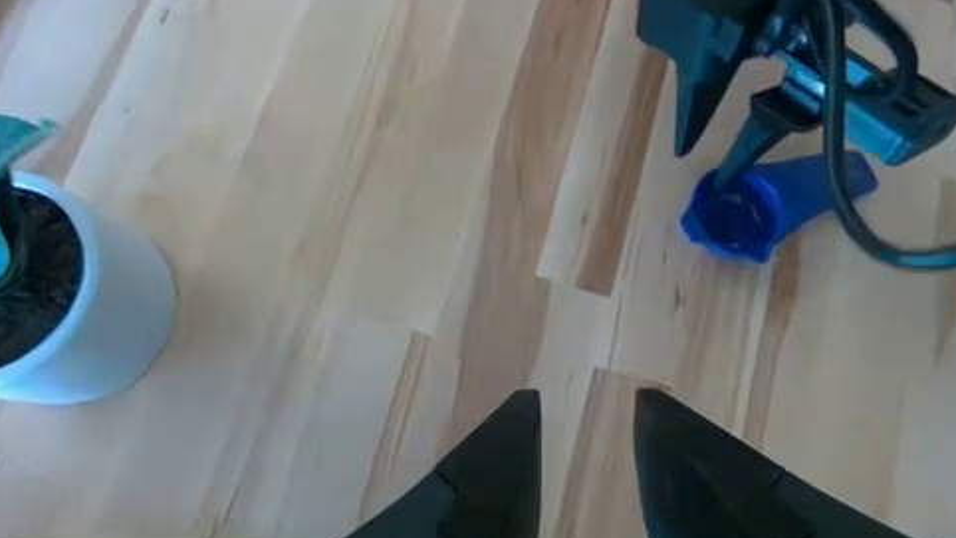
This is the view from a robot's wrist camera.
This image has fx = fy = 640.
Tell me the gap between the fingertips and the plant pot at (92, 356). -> 10.9 in
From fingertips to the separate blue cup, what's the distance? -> 11.4 in
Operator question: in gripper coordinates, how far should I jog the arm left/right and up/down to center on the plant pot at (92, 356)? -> 8.3 in to the left; 2.5 in down
